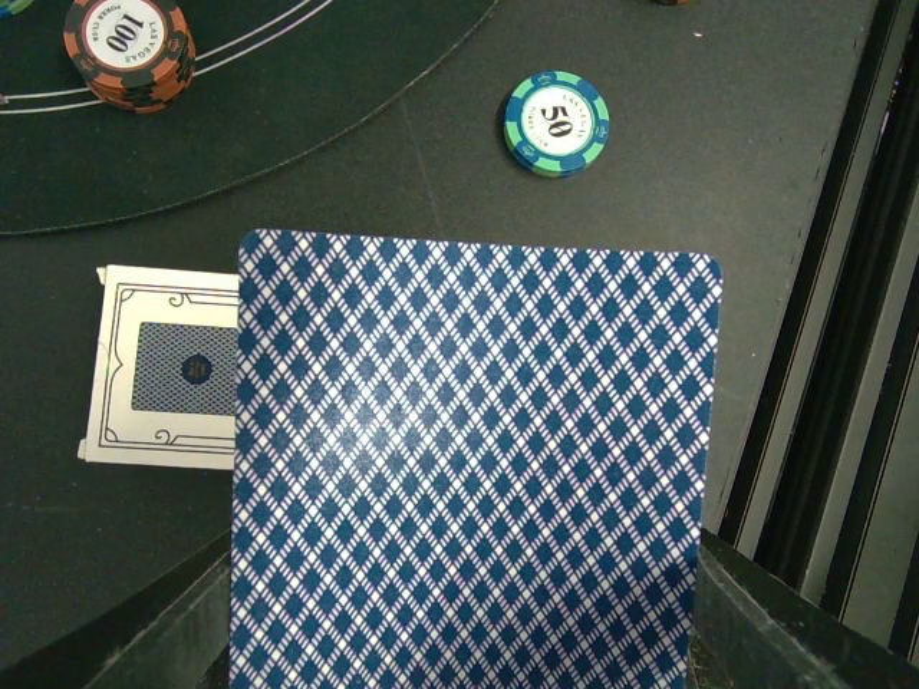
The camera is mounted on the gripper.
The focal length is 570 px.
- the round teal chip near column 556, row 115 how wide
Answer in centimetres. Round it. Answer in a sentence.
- Width-wise, the round teal chip near column 556, row 115 comes in at 4 cm.
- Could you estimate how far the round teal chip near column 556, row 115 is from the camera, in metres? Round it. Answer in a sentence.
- Looking through the camera, the round teal chip near column 556, row 115 is about 0.21 m away.
